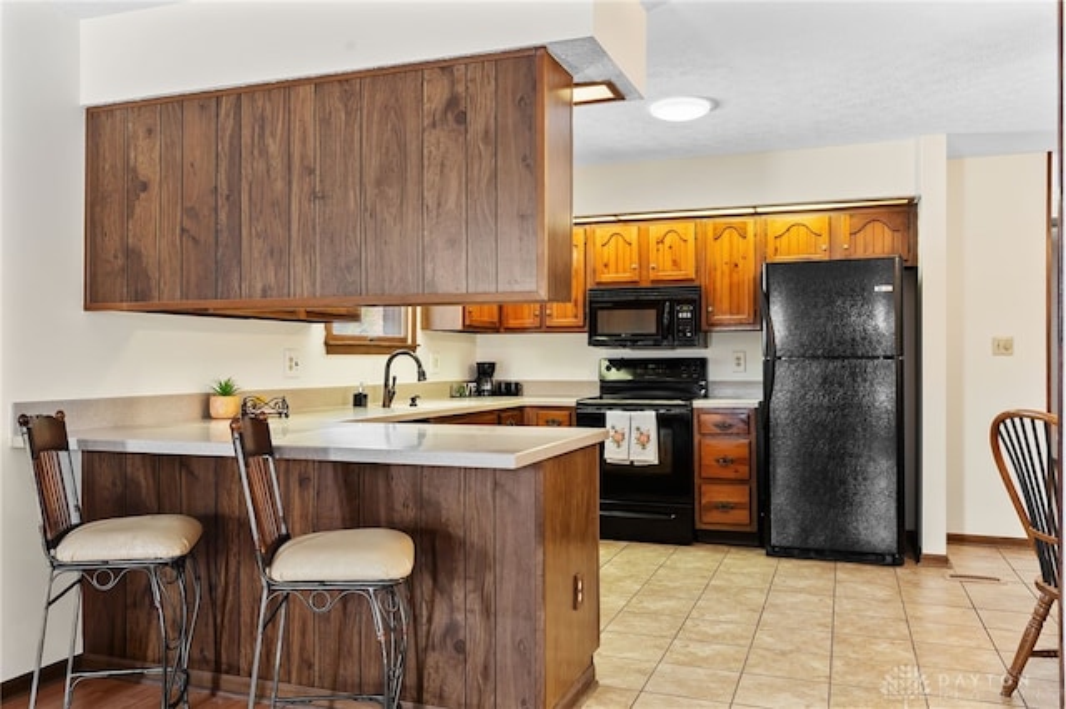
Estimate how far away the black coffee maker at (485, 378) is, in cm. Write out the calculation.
Edge pixels: (486, 361), (485, 396)
Physical size: about 25.2 cm
Size in pixels = sqrt((486 - 485)^2 + (396 - 361)^2) = 35 px
Focal length: about 860 px
Distance from the camera = focal length * physical size / size in pixels = 860 * 25.2 / 35 = 619.2 cm
